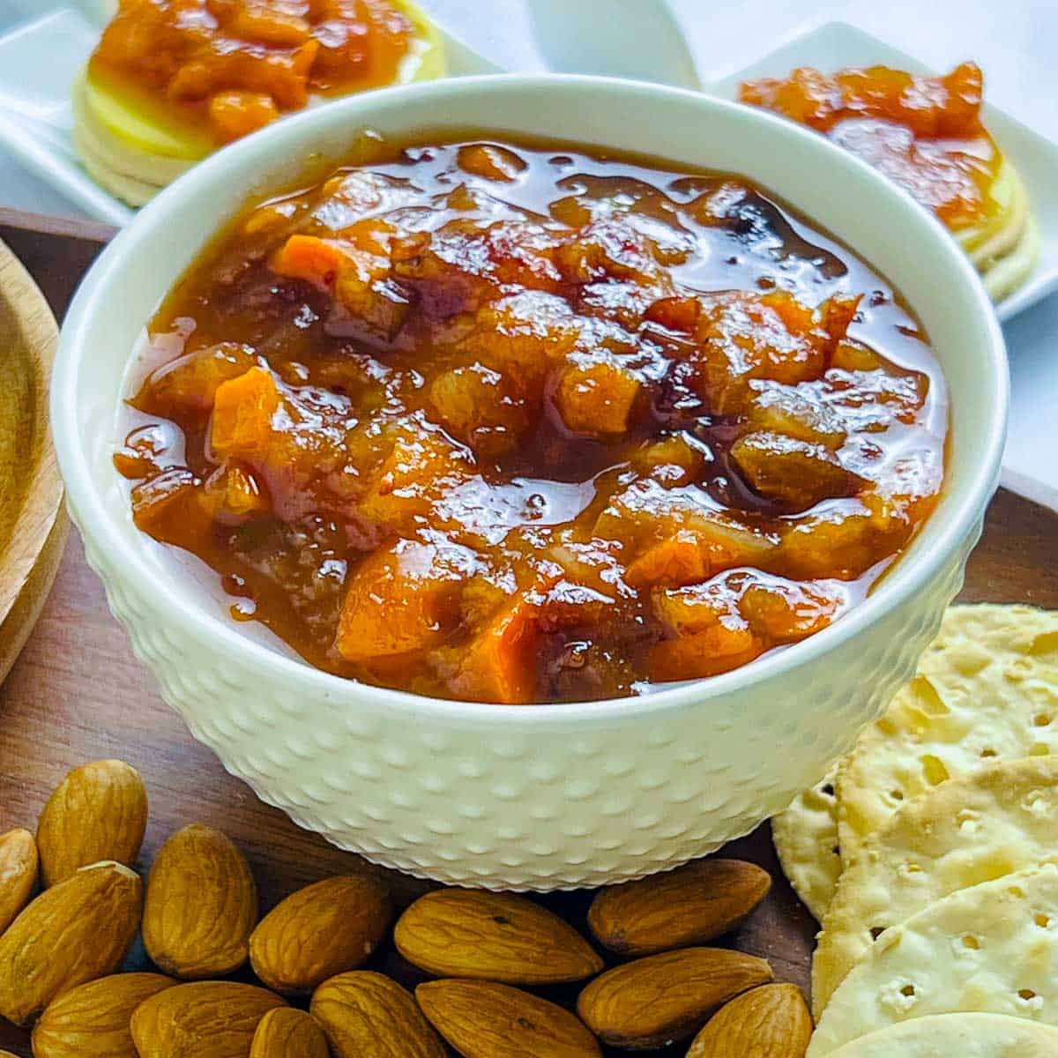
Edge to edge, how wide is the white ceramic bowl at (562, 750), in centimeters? I'd estimate 10.5 centimeters.
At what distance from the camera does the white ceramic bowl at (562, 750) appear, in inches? It's roughly 10.0 inches from the lens.
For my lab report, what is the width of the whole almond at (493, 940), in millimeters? I'd put it at 11 millimeters.
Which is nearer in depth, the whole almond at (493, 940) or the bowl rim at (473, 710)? The bowl rim is in front.
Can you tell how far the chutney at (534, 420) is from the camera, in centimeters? 28.4 centimeters.
